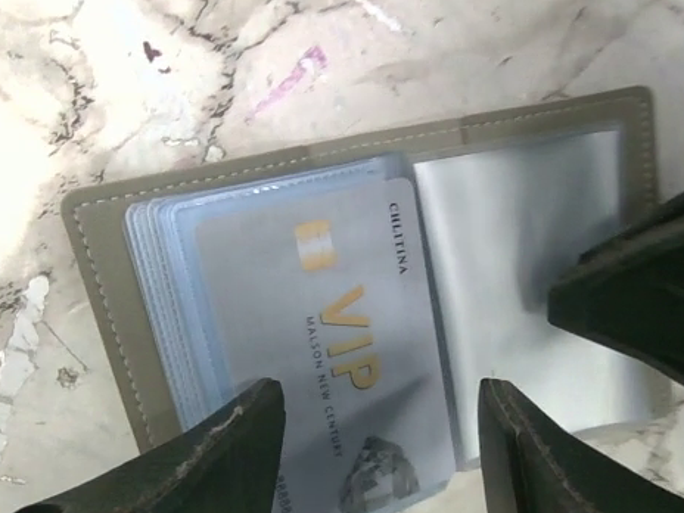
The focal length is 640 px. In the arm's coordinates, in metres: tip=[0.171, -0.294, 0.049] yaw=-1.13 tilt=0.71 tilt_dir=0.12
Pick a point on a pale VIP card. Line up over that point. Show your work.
Pale VIP card: at (314, 274)
Spot straight below the gripper: (367, 370)
Gap right in the image: about -0.013 m
Gap up in the image: about 0.026 m
Image right, in the arm's axes = (cos(yaw), sin(yaw)) = (cos(-1.13), sin(-1.13)) = (0.427, -0.904)
Image up, in the arm's axes = (-sin(yaw), cos(yaw)) = (0.904, 0.427)
Move = gap right * image right + gap up * image up = -0.013 * (0.427, -0.904) + 0.026 * (0.904, 0.427) = (0.018, 0.023) m
Target = tip + move = (0.171, -0.294) + (0.018, 0.023) = (0.189, -0.271) m
Distance to move = sqrt(0.018^2 + 0.023^2) = 0.029 m
Lined up to begin with (within 0.02 m)? 0.029 >= 0.02, so no
